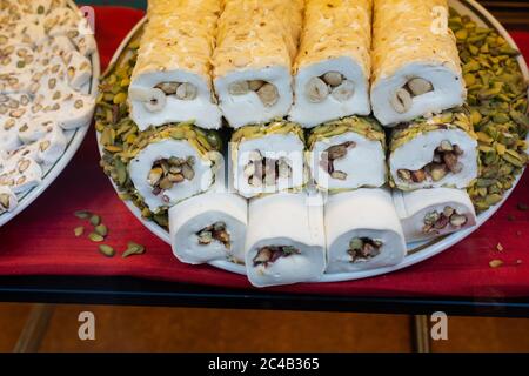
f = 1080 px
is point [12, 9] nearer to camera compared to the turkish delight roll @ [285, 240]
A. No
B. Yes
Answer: A.
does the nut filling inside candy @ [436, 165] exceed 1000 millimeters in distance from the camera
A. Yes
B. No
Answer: B.
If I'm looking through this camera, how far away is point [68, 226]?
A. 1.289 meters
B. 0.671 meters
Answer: B.
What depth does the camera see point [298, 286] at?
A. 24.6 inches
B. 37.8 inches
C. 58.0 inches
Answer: A.
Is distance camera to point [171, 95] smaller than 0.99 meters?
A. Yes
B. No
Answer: A.
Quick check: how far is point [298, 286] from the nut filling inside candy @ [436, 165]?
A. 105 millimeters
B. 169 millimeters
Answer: A.
